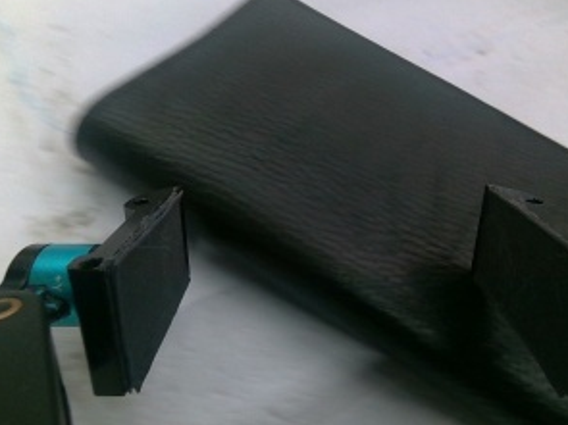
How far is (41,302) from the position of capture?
6.2cm

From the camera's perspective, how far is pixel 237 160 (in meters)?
0.11

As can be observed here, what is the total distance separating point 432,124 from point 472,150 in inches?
0.60

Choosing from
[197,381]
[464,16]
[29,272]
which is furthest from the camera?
[464,16]

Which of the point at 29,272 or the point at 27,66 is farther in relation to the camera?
the point at 27,66

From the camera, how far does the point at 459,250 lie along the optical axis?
3.83 inches

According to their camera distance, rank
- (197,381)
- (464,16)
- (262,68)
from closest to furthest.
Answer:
(197,381)
(262,68)
(464,16)

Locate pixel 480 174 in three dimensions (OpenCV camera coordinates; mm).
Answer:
(56, -11, 118)

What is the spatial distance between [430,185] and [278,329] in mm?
58

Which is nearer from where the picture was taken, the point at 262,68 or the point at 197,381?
the point at 197,381

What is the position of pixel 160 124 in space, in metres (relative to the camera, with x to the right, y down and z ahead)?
(-0.032, -0.023, 0.111)

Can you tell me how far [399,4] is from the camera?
0.20 meters

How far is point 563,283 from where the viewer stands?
0.07 m

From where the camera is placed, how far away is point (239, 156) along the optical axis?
0.11 meters

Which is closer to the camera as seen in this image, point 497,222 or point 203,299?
point 497,222

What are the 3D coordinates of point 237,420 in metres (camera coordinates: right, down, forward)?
(-0.010, 0.047, 0.095)

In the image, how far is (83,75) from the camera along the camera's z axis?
0.14m

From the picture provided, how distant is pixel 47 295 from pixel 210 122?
0.200 ft

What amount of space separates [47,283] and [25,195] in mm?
56

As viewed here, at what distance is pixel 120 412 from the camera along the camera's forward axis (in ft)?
0.30

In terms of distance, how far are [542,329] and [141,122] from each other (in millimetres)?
101

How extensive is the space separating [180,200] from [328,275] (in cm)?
4.1

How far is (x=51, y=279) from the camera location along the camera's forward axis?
7.2 cm
